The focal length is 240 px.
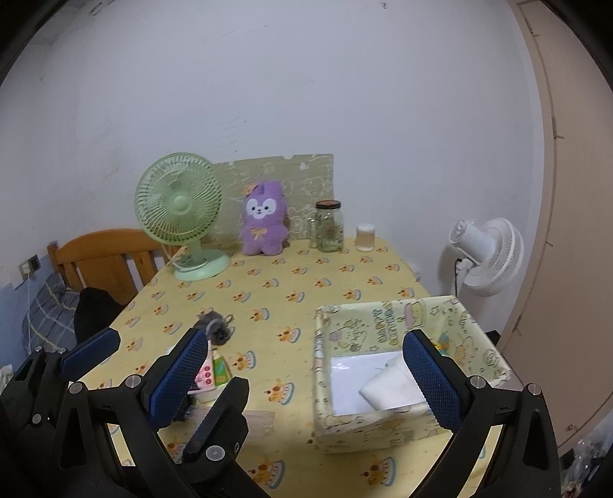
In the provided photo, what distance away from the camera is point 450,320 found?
0.272 metres

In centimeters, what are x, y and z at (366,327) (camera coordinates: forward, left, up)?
(28.8, -7.9, -8.2)

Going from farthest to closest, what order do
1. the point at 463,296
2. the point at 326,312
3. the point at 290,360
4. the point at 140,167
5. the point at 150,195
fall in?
the point at 463,296 > the point at 140,167 > the point at 150,195 > the point at 290,360 > the point at 326,312

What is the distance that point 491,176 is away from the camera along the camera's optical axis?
67.5 centimetres

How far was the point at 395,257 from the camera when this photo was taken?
2.046ft

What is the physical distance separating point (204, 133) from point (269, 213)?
1.164ft

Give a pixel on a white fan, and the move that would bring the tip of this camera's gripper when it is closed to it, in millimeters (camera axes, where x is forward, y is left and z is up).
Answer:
(486, 256), offset (476, -595, 59)

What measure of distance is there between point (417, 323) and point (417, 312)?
18 mm

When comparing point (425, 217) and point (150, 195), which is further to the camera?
point (425, 217)

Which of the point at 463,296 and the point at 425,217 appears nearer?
the point at 425,217

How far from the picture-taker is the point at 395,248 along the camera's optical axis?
0.806 m

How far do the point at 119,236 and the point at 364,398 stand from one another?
973mm

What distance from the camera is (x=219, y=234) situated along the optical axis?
0.772 meters

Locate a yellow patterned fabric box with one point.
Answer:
(383, 421)

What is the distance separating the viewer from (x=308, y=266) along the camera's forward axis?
1.990 feet

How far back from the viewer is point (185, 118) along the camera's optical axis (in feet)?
1.949

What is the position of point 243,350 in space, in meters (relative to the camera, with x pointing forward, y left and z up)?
(0.350, 0.097, -0.138)

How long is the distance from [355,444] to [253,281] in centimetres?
43.7

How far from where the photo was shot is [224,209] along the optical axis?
73.7 cm
